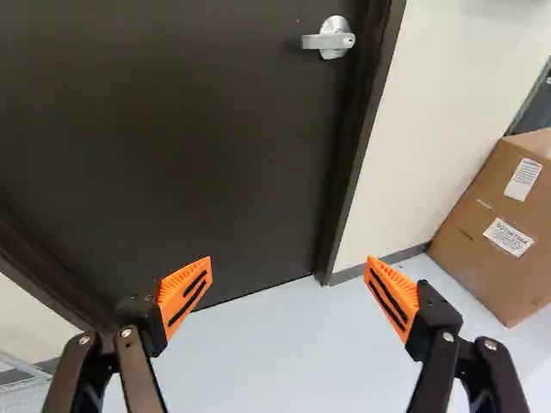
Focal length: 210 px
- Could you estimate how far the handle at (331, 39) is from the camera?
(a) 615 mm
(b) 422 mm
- b
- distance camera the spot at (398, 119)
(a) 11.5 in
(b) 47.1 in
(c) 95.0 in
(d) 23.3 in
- d
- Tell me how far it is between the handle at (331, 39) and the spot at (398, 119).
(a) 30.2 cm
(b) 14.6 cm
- a
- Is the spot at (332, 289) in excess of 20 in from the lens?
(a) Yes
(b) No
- a
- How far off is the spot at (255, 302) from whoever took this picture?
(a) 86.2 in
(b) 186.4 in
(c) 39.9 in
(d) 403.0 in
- c
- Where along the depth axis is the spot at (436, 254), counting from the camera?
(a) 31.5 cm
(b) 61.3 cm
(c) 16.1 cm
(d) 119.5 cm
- d
